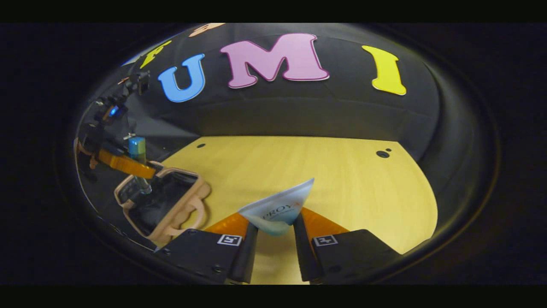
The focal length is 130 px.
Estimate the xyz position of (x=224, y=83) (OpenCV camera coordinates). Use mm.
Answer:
(-216, -404, 423)

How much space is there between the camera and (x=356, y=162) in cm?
36.1

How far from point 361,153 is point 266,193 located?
374 mm

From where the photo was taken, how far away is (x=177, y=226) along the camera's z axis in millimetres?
202

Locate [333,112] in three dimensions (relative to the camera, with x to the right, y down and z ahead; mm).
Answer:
(239, -234, 435)

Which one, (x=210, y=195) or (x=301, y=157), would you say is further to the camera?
(x=301, y=157)

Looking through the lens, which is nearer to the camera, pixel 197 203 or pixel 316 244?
pixel 316 244

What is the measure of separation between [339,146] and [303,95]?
0.262 metres

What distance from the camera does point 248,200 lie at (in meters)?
0.303

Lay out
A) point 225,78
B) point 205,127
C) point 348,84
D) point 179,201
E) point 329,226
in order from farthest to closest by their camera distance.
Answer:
point 205,127 → point 225,78 → point 348,84 → point 179,201 → point 329,226

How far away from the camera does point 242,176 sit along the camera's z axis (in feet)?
1.265

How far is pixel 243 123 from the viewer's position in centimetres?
59.3

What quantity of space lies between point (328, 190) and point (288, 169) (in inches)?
5.52

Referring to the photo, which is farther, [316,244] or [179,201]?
[179,201]

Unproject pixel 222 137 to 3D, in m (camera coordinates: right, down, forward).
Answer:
(-0.297, -0.176, 0.692)

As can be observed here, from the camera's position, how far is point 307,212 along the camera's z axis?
124 mm

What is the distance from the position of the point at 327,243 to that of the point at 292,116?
52.7 cm

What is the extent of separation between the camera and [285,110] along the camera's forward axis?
48.8cm

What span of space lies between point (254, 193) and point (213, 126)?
54.6 cm

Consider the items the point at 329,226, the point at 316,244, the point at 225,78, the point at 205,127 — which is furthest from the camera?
the point at 205,127

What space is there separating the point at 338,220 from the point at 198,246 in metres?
0.258

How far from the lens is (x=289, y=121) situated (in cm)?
52.8

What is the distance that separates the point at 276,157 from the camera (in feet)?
1.469
